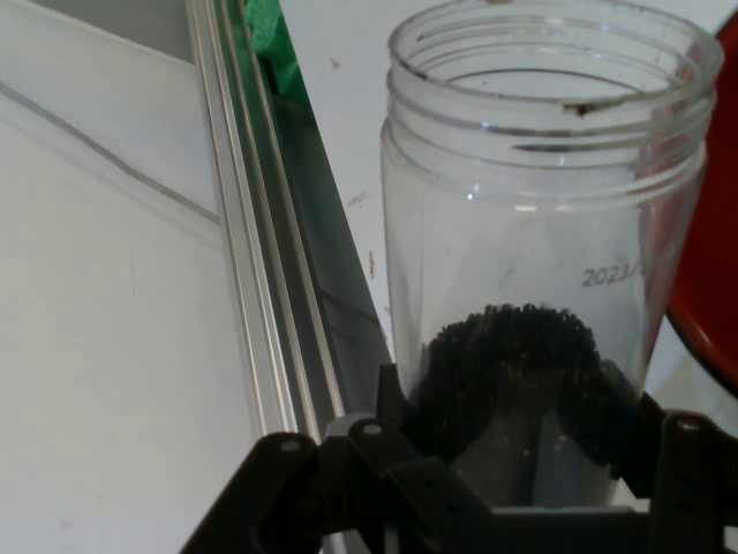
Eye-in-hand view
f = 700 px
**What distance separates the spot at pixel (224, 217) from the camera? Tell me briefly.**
From where the picture was taken, the spot at pixel (224, 217) is about 69.8 cm away.

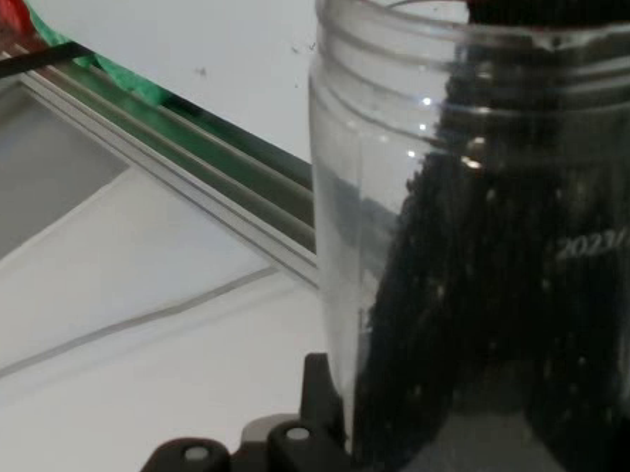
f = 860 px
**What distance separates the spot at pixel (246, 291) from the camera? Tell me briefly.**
From where the picture was taken, the spot at pixel (246, 291) is about 76.5 cm away.

